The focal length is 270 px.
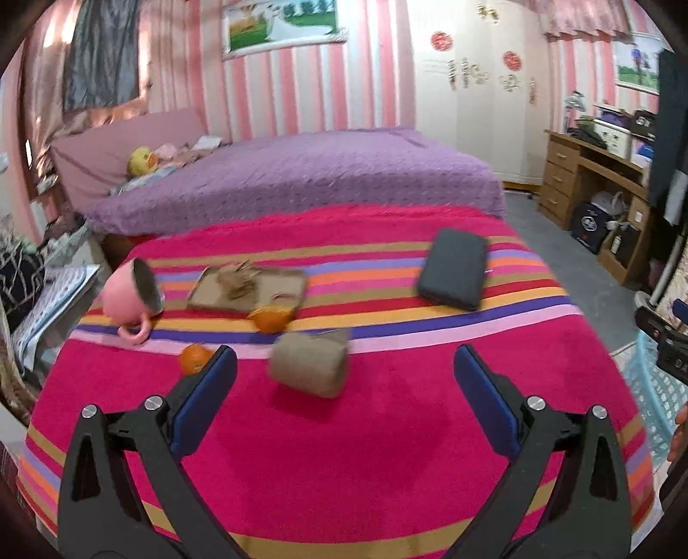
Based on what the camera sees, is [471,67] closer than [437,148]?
No

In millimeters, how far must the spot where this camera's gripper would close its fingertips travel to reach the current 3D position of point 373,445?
97

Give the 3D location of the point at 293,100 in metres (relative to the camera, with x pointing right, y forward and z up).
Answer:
(-0.541, 2.364, 1.841)

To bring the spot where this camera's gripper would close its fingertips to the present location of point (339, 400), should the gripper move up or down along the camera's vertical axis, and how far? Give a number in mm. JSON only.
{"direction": "down", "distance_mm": 67}

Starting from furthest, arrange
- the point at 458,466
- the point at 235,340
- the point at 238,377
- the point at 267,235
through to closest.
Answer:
1. the point at 267,235
2. the point at 235,340
3. the point at 238,377
4. the point at 458,466

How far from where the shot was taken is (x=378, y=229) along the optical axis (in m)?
0.40

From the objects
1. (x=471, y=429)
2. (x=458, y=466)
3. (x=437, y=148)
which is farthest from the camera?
(x=437, y=148)

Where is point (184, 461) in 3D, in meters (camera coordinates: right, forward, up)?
(-0.125, 0.141, -0.147)

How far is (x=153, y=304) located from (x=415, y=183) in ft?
3.01

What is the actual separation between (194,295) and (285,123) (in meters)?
2.79

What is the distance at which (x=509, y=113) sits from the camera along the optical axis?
1840 mm

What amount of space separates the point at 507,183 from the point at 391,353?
2.77m

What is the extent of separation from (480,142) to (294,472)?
2694mm

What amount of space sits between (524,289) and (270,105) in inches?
116.70

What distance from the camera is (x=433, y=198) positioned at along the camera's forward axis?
96.2 centimetres

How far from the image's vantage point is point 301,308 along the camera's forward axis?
0.29 m

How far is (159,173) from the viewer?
54.91 inches

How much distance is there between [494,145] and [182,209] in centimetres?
258.6

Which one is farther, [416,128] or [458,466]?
[416,128]

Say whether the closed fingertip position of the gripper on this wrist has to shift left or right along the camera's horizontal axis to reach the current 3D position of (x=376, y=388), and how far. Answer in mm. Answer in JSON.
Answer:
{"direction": "right", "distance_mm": 27}

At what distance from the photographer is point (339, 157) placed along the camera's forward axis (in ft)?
3.46

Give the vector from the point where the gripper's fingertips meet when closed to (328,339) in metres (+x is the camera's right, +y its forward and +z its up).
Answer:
(-0.012, 0.083, -0.019)

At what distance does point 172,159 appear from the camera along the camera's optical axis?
65.87 inches

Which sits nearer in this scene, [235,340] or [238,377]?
[238,377]

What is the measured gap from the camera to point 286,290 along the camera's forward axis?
1.021ft

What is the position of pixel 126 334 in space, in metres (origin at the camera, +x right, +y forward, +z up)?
(-0.262, 0.235, -0.074)

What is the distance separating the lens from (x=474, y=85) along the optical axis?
5.689ft
